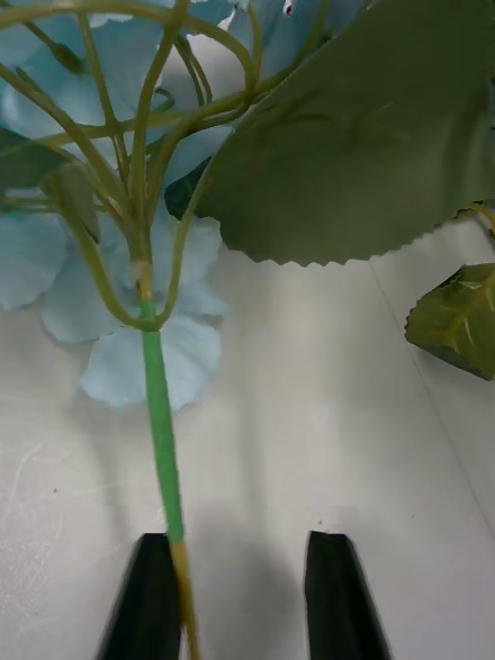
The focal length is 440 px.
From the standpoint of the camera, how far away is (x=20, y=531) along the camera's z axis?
11.7cm

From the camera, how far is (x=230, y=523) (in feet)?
0.396

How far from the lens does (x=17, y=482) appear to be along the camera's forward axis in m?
0.119

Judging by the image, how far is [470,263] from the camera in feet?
0.468

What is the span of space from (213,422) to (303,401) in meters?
0.027

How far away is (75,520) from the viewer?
0.118 meters

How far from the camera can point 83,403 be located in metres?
0.125

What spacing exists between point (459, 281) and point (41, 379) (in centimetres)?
12.7

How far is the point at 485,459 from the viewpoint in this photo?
129 millimetres

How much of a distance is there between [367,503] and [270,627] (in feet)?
0.136

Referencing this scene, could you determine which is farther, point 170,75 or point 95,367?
point 170,75

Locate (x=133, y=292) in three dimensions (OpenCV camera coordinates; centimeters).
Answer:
(-3.3, -1.1, 12.7)

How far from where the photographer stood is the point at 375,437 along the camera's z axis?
5.05 inches

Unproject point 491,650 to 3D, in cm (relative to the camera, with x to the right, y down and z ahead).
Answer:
(6.5, 8.6, 11.8)

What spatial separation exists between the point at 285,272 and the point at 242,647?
104 millimetres

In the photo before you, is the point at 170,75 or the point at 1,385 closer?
the point at 1,385

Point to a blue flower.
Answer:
(161,439)
